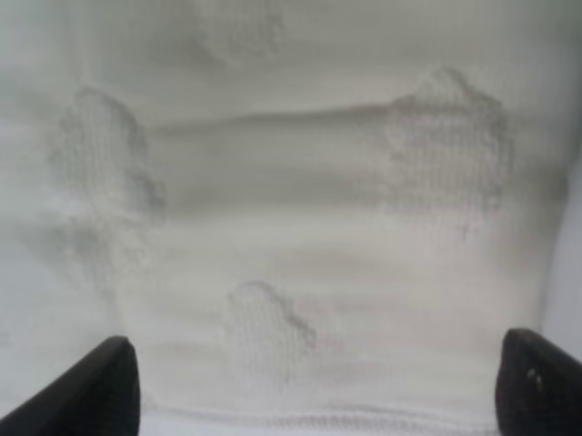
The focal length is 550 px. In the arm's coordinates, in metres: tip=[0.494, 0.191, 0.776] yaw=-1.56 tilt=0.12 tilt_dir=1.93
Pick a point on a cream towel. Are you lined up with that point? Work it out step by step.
Cream towel: pixel (300, 209)
Going straight down, the gripper lands at: (319, 287)
Error right in the picture ≈ -0.006 m
Error up in the picture ≈ 0.023 m
Picture right, in the arm's axes = (cos(yaw), sin(yaw)) = (cos(-1.56), sin(-1.56)) = (0.011, -1.000)
Picture up, in the arm's axes = (-sin(yaw), cos(yaw)) = (1.000, 0.011)
Move = error right · picture right + error up · picture up = -0.006 · (0.011, -1.000) + 0.023 · (1.000, 0.011) = (0.023, 0.006) m
New position = tip + move = (0.494, 0.191) + (0.023, 0.006) = (0.517, 0.197) m
Length of the move = √(0.023² + 0.006²) = 0.024 m
Lined up (within 0.02 m)? 0.024 ≥ 0.02, so no
